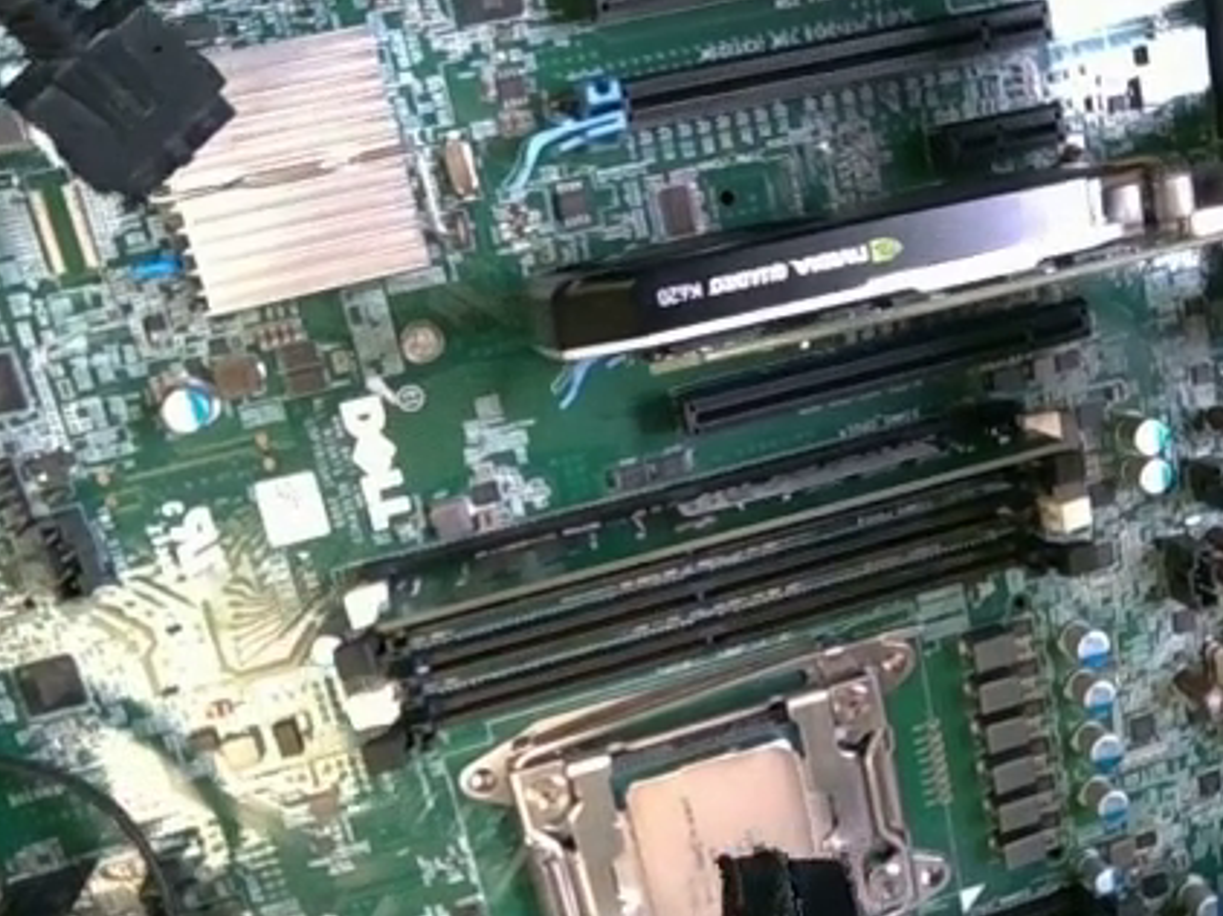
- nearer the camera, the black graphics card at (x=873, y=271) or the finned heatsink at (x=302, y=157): The black graphics card
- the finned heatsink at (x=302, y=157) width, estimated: 0.04 m
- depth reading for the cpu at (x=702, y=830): 0.25 m
